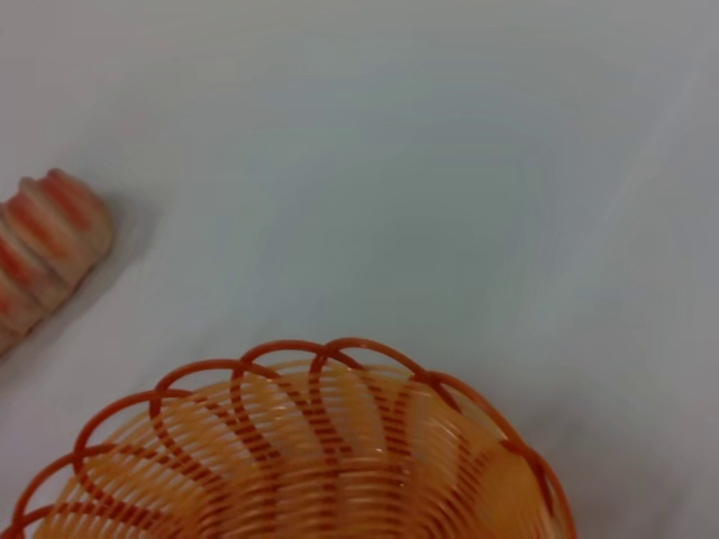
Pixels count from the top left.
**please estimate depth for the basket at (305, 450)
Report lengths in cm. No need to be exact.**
24cm

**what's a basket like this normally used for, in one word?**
storage

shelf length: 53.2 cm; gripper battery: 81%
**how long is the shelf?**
the shelf is 53.2 cm long.

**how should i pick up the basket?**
gently, by its rim

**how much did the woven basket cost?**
i can't tell the basket's price from a photo.

